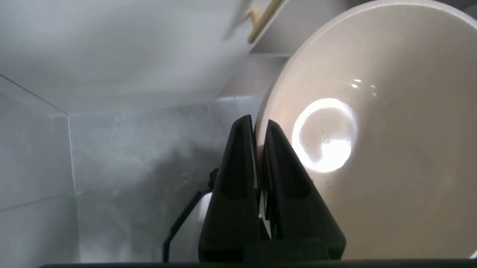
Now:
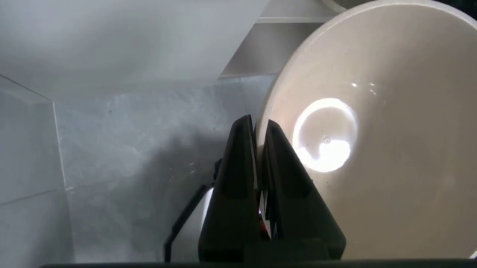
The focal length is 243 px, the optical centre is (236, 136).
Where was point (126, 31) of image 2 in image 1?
[142, 66]
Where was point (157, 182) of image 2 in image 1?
[157, 189]
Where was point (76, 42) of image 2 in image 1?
[102, 73]
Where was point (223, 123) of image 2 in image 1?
[219, 138]
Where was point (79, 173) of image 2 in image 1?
[87, 180]
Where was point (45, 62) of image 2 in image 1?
[73, 87]
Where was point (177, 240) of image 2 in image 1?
[175, 240]
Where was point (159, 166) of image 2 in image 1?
[160, 175]
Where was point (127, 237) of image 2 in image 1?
[128, 240]
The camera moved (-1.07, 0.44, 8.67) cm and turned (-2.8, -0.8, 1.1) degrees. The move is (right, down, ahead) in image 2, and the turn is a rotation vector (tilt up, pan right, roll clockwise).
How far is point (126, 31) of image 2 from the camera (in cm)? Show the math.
Same point in image 1: (142, 66)
Lens distortion: small
Corrected for the turn = (142, 66) rotated by (2.8, 0.8, -1.1) degrees = (143, 55)
Disparity in y = 55 - 31 = 24 px
Pixels from centre = 55 - 136 = -81 px
Depth = (focal length * move down - pixels from centre * move ahead) / disparity = (243 * 0.44 - (-81) * 8.67) / 24 = (106.92 - (-702.27)) / 24 = 809.19 / 24 = 33.7 cm
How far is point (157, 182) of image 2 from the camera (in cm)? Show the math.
Same point in image 1: (157, 189)
Lens distortion: small
Corrected for the turn = (157, 189) rotated by (2.8, 0.8, -1.1) degrees = (162, 178)
Disparity in x = 162 - 157 = 5 px, too small to triangulate
Estimated depth ≈ 72.5 cm
